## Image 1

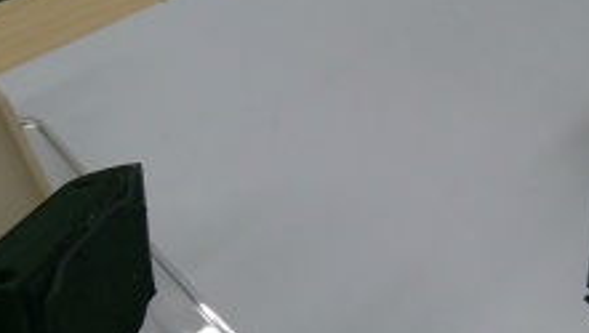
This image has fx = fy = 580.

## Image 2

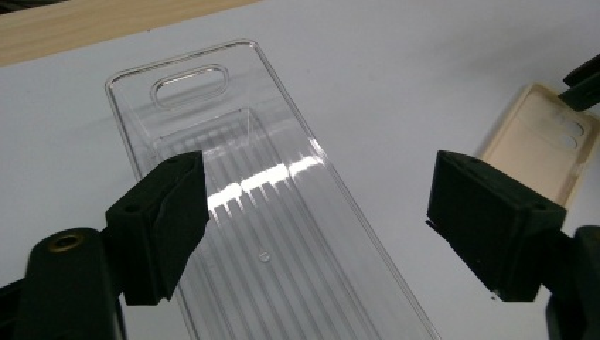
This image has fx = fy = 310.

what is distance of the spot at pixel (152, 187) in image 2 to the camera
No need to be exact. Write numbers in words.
seventy-seven millimetres
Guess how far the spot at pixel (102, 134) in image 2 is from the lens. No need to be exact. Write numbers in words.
two hundred forty-six millimetres
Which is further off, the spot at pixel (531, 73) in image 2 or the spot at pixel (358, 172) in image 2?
the spot at pixel (531, 73) in image 2
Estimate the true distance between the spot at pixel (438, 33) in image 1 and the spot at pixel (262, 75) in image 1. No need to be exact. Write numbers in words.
one hundred thirty-seven millimetres
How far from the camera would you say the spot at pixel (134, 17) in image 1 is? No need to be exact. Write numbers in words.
four hundred fourteen millimetres
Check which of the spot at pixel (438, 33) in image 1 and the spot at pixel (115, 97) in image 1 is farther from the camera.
the spot at pixel (438, 33) in image 1
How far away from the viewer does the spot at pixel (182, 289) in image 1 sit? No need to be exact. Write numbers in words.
two hundred seventy-nine millimetres
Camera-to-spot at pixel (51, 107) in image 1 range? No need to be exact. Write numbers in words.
three hundred fifty-four millimetres
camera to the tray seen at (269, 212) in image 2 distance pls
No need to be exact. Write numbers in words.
two hundred thirty-five millimetres
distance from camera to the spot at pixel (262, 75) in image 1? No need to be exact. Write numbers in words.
three hundred eighty millimetres
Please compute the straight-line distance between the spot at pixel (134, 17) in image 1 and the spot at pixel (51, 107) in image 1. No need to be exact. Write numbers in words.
ninety-seven millimetres
